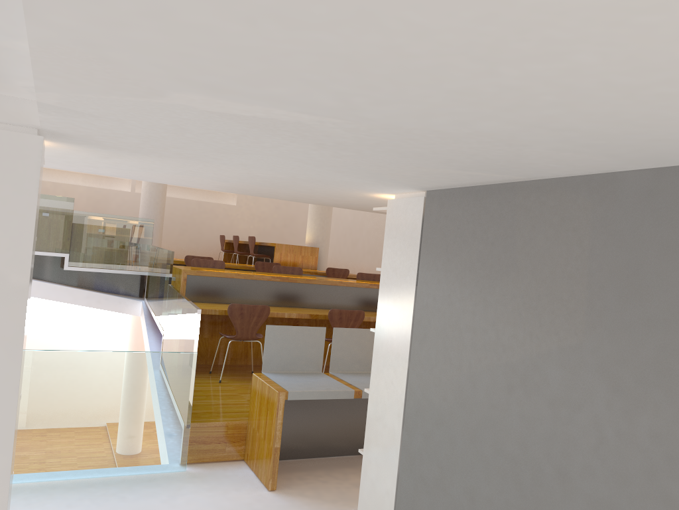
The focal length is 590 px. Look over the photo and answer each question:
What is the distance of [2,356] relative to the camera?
6.83 feet

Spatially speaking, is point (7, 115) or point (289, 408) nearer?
point (7, 115)

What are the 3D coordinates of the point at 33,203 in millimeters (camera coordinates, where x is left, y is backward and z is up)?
(1095, -2104, 184)

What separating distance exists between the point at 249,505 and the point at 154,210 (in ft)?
25.5

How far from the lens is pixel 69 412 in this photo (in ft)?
11.4

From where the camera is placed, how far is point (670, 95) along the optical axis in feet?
3.52

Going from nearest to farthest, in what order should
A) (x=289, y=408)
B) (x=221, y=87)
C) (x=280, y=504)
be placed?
(x=221, y=87) < (x=280, y=504) < (x=289, y=408)

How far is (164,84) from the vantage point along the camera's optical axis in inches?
53.0

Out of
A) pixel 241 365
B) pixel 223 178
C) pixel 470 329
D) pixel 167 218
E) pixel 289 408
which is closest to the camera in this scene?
pixel 470 329

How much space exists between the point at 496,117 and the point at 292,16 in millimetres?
638

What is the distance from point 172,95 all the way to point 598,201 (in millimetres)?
1357

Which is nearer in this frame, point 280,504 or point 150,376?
point 280,504

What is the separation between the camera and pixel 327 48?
1.00 meters

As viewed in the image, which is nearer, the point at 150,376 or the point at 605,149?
the point at 605,149

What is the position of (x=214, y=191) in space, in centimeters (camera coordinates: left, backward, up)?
(274, -1287, 139)

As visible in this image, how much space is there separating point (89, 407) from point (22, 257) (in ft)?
5.62

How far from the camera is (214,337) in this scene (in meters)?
5.83

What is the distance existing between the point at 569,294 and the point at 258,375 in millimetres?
2504

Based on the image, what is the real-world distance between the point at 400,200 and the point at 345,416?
1997mm

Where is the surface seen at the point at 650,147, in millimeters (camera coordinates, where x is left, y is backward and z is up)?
(-788, -1487, 273)

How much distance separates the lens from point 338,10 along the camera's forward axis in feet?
2.77

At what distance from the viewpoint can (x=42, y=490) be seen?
3308mm

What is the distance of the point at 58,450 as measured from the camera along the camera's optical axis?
3.44m
